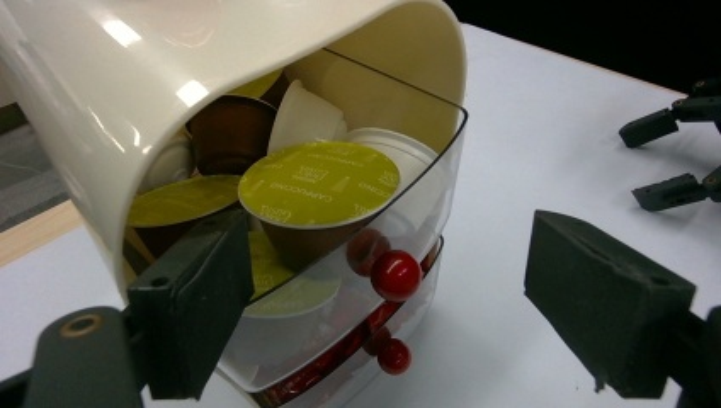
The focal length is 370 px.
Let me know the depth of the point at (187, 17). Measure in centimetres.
Roughly 9.3 cm from the viewpoint.
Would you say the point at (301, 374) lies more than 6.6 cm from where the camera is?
Yes.
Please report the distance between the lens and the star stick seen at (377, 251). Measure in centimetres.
I can't find the star stick in this picture.
